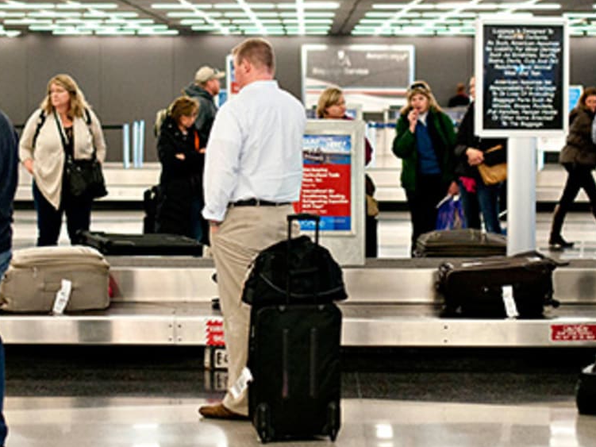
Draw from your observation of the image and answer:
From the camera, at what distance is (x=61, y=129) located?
8.68 metres

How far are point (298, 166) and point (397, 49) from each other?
2681 cm

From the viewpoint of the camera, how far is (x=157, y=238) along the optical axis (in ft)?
28.7

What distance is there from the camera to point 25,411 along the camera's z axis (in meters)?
5.91

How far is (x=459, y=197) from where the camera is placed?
10.1 m

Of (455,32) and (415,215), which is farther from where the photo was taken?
(455,32)

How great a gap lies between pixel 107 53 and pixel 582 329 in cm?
2794

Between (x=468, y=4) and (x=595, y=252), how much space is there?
1161cm

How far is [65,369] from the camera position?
7.03m

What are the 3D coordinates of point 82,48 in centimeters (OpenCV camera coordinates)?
(-577, -467, 3348)

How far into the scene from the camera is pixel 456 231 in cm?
843

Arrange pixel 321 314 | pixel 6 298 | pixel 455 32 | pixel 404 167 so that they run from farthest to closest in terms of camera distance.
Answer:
pixel 455 32
pixel 404 167
pixel 6 298
pixel 321 314

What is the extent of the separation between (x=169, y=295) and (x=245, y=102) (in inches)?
100

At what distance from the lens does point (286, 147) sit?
5.40 metres

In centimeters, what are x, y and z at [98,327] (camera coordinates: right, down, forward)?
(-109, 57, 689)

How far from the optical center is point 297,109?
5.47 metres

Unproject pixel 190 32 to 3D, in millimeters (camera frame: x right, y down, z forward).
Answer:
(-2799, -4938, 32383)

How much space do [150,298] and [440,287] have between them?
5.80 ft

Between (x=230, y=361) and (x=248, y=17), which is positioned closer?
(x=230, y=361)

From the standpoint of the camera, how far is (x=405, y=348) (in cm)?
758

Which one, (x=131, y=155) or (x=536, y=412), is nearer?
(x=536, y=412)

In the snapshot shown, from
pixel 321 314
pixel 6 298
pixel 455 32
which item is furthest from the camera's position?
pixel 455 32

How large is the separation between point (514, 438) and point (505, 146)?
4.84 m
